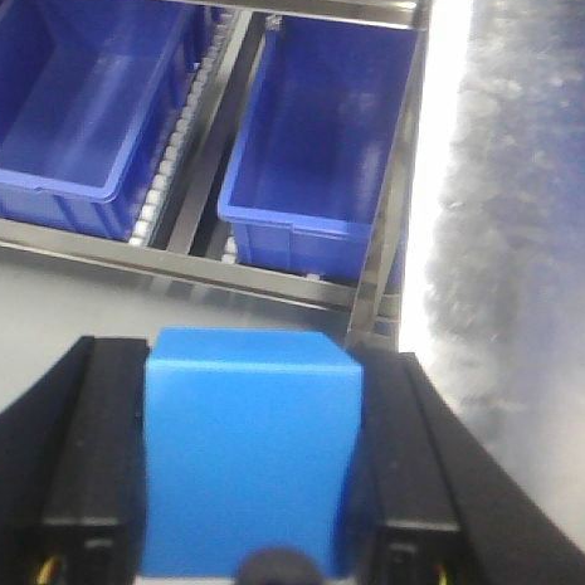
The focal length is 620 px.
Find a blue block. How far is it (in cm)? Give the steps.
Pixel: (252, 412)
Edges: (146, 451), (350, 455)
Size in pixels = sqrt((350 - 146)^2 + (455 - 451)^2) = 204 px
Actual size ≈ 3.1 cm
Distance = focal length * actual size / size in pixels = 620 * 3.1 / 204 = 9.4 cm
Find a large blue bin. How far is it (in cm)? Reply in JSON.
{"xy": [45, 132], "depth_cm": 106.1}
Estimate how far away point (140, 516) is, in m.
0.09
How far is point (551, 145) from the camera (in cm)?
33.3
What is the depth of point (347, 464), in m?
0.09
